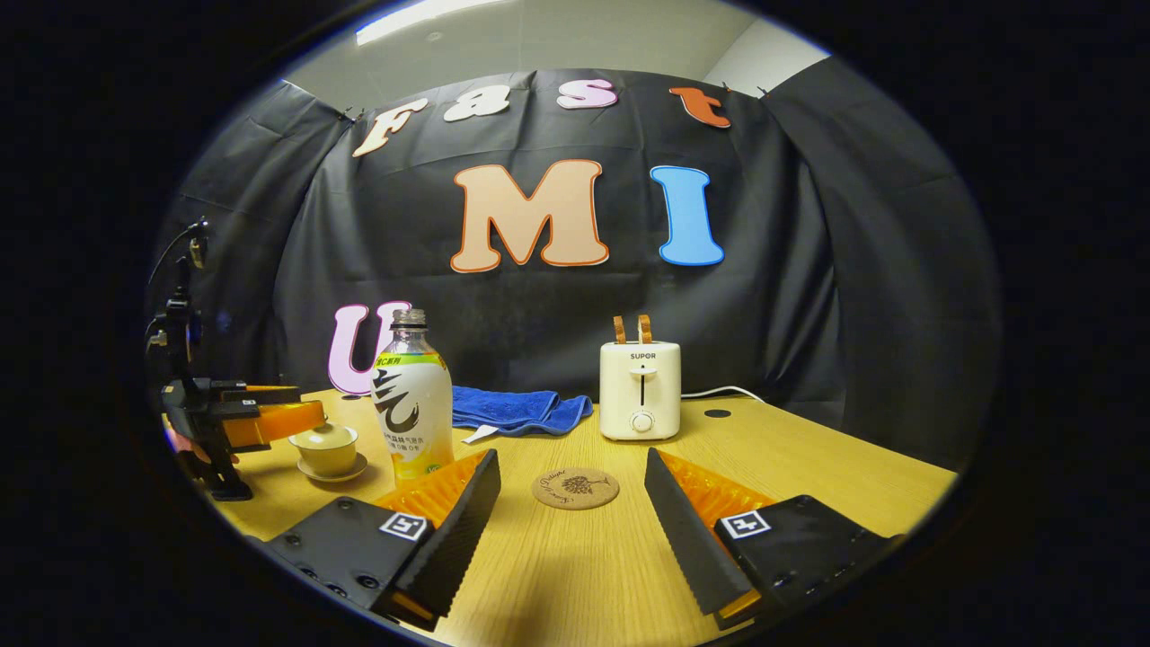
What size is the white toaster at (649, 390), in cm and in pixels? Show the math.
True size ≈ 12.1 cm
Edges: (600, 390), (680, 390)
Size in pixels = 680 - 600 = 80 px
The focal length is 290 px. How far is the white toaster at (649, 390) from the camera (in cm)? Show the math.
Depth = focal length · true size / size in pixels = 290 · 12.1 / 80 = 43.9 cm
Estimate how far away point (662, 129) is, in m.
0.61
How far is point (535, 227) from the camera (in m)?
0.63
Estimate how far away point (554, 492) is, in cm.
26.3
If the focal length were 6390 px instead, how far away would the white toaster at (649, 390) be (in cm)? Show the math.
Depth = focal length · true size / size in pixels = 6390 · 12.1 / 80 = 966.5 cm
